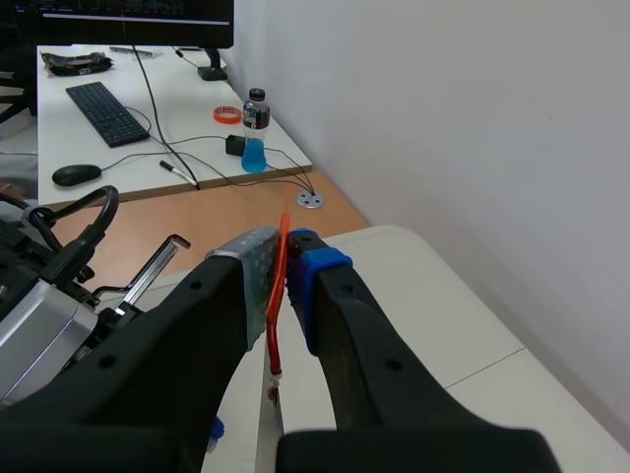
Prompt: Which is farther from the spot the photo was taken from, the small bottle @ [255, 143] or the point at [535, 211]?
Response: The small bottle @ [255, 143]

Prompt: From the keyboard @ [106, 111], how far is the point at [238, 387] in cm?
Response: 106.0 cm

Prompt: distance camera the keyboard @ [106, 111]
(Unit: cm)
Response: 114.0 cm

Prompt: How far from the small bottle @ [255, 143] is the point at [493, 167] in cm?
Response: 61.6 cm

